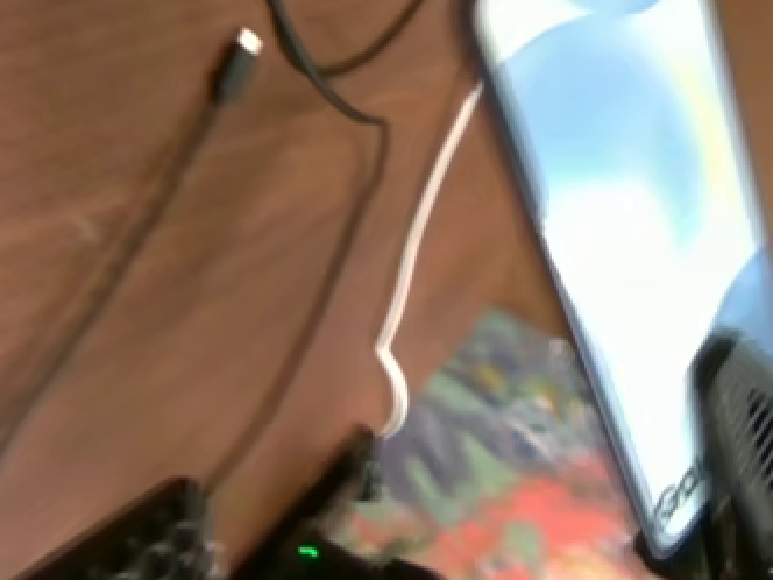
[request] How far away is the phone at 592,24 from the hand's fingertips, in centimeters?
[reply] 11.2
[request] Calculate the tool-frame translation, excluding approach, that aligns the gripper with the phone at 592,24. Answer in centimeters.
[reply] 2.6 right and 4.3 up
